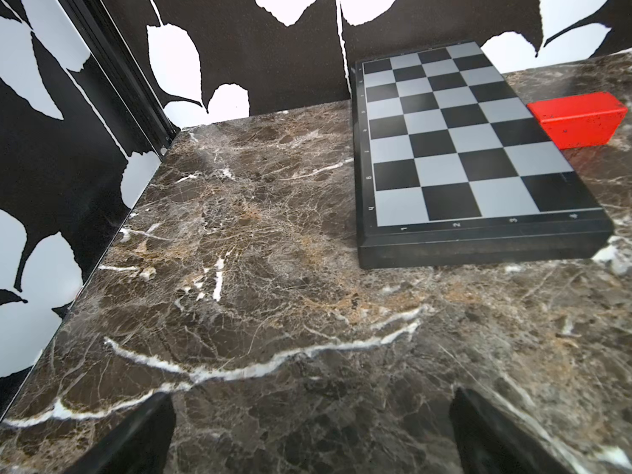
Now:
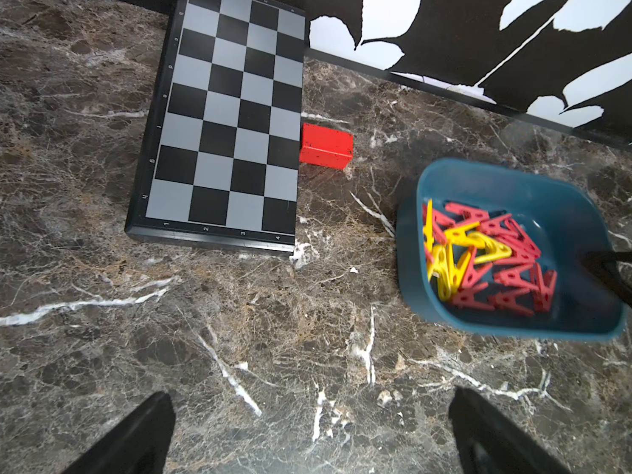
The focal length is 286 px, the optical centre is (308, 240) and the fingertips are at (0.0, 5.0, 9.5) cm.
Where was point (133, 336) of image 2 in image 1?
[390, 393]
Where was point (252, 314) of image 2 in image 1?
[578, 353]
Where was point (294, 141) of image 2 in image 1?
[527, 119]
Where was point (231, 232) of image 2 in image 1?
[495, 222]
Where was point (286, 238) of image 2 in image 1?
[589, 213]
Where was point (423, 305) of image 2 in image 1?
out of view
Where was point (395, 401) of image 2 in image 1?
out of view
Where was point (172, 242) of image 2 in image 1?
[412, 259]
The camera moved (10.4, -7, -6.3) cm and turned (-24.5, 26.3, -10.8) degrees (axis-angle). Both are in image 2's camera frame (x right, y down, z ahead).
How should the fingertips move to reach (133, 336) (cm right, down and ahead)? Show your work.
Same point in image 1: (390, 393)
Lens distortion: small
With the camera's turn undone = (390, 393) rotated by (24.5, -26.3, 10.8) degrees = (237, 256)
Shift in x = 237 − 133 = 104 px
Pixels from centre = 237 − 308 = -71 px
Depth = (focal length × move right − pixels from centre × move ahead) ÷ shift = (286 × 10.4 − (-71) × (-6.3)) ÷ 104 = (2974.4 − 447.3) ÷ 104 = 2527.1 ÷ 104 = 24.3 cm
Right of the camera ≈ -14.9 cm
Down from the camera ≈ 7.6 cm
Offset = (right, down, depth) − fingertips = (-14.9, 7.6, 24.3) − (0.0, 5.0, 9.5) = (-14.9, 2.6, 14.8) cm
Is that point where the fingertips would close? no
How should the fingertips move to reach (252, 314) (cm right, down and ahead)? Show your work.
Same point in image 1: (578, 353)
Lens distortion: small
With the camera's turn undone = (578, 353) rotated by (24.5, -26.3, 10.8) degrees = (377, 238)
Shift in x = 377 − 252 = 125 px
Pixels from centre = 377 − 308 = 69 px
Depth = (focal length × move right − pixels from centre × move ahead) ÷ shift = (286 × 10.4 − 69 × (-6.3)) ÷ 125 = (2974.4 − (-434.7)) ÷ 125 = 3409.1 ÷ 125 = 27.3 cm
Right of the camera ≈ -5.3 cm
Down from the camera ≈ 6.6 cm
Offset = (right, down, depth) − fingertips = (-5.3, 6.6, 27.3) − (0.0, 5.0, 9.5) = (-5.3, 1.6, 17.8) cm
Is that point where the fingertips would close? no
